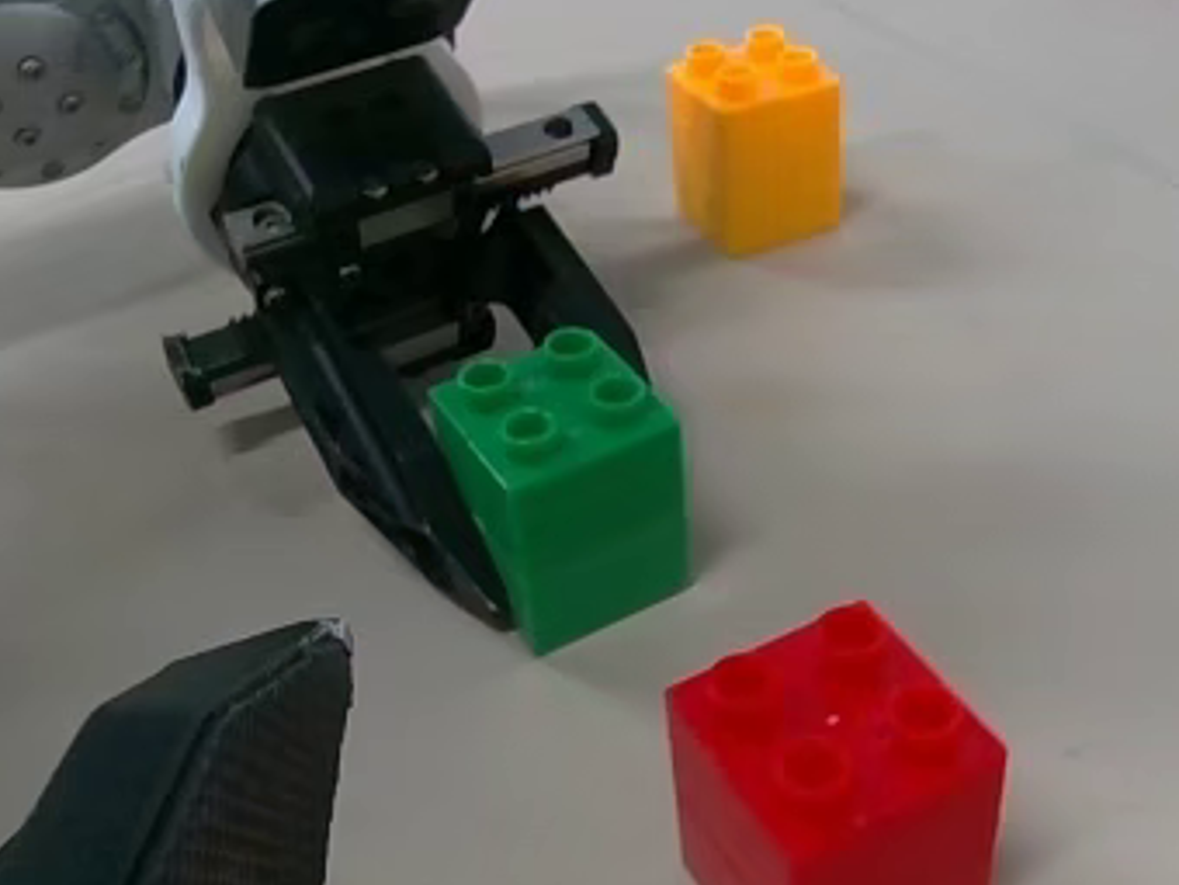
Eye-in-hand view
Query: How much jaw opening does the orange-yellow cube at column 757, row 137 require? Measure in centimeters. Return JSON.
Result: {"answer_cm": 4.0}
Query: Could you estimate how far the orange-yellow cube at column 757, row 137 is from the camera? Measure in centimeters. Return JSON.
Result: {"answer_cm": 30.9}
